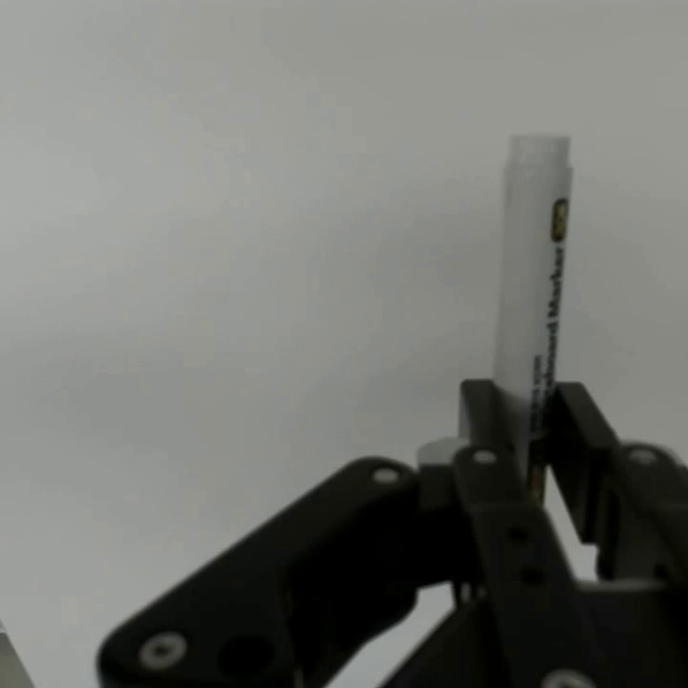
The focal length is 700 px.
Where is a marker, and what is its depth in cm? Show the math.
Location: (539, 170)
Edges: (498, 314), (559, 319)
Size in pixels = √((559 - 498)² + (319 - 314)²) = 61 px
Real size ≈ 1.3 cm
Distance from the camera = focal length × real size / size in pixels = 700 × 1.3 / 61 = 14.9 cm
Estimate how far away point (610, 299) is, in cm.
34.1
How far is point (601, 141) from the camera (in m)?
0.309
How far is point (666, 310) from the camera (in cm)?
34.0
